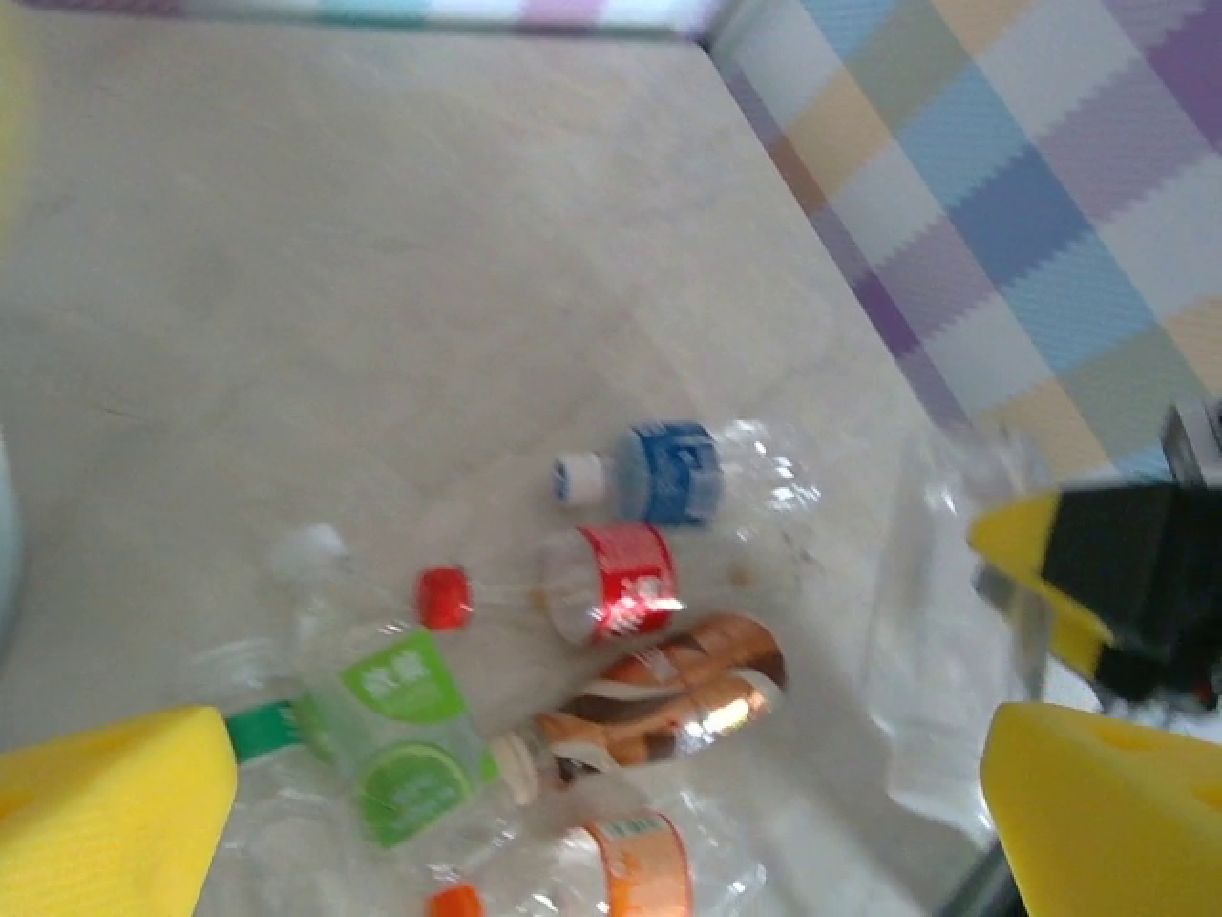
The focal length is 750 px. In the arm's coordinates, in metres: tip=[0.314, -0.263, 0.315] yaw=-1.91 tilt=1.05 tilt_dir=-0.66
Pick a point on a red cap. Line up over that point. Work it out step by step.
Red cap: at (443, 587)
Spot straight below the gripper: (281, 842)
Offset right in the image ~ 0.046 m
Offset up in the image ~ 0.106 m
Image right, in the arm's axes = (cos(yaw), sin(yaw)) = (cos(-1.91), sin(-1.91)) = (-0.333, -0.943)
Image up, in the arm's axes = (-sin(yaw), cos(yaw)) = (0.943, -0.333)
Move = offset right * image right + offset up * image up = 0.046 * (-0.333, -0.943) + 0.106 * (0.943, -0.333) = (0.085, -0.079) m
Goal = tip + move = (0.314, -0.263) + (0.085, -0.079) = (0.399, -0.342) m
Distance to move = sqrt(0.085**2 + (-0.079)**2) = 0.116 m
Lined up before moving (within 0.02 m)? 0.116 >= 0.02, so no
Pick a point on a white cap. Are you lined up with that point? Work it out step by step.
White cap: at (579, 472)
Spot straight below the gripper: (281, 842)
Offset right in the image ~ 0.120 m
Offset up in the image ~ 0.189 m
Image right, in the arm's axes = (cos(yaw), sin(yaw)) = (cos(-1.91), sin(-1.91)) = (-0.333, -0.943)
Image up, in the arm's axes = (-sin(yaw), cos(yaw)) = (0.943, -0.333)
Move = offset right * image right + offset up * image up = 0.120 * (-0.333, -0.943) + 0.189 * (0.943, -0.333) = (0.138, -0.176) m
Goal = tip + move = (0.314, -0.263) + (0.138, -0.176) = (0.452, -0.439) m
Distance to move = sqrt(0.138**2 + (-0.176)**2) = 0.224 m
Lined up (within 0.02 m)? 0.224 >= 0.02, so no
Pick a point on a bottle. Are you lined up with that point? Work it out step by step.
Bottle: at (680, 472)
Spot straight below the gripper: (281, 842)
Offset right in the image ~ 0.171 m
Offset up in the image ~ 0.188 m
Image right, in the arm's axes = (cos(yaw), sin(yaw)) = (cos(-1.91), sin(-1.91)) = (-0.333, -0.943)
Image up, in the arm's axes = (-sin(yaw), cos(yaw)) = (0.943, -0.333)
Move = offset right * image right + offset up * image up = 0.171 * (-0.333, -0.943) + 0.188 * (0.943, -0.333) = (0.120, -0.224) m
Goal = tip + move = (0.314, -0.263) + (0.120, -0.224) = (0.434, -0.487) m
Distance to move = sqrt(0.120**2 + (-0.224)**2) = 0.254 m
Lined up (within 0.02 m)? 0.254 >= 0.02, so no
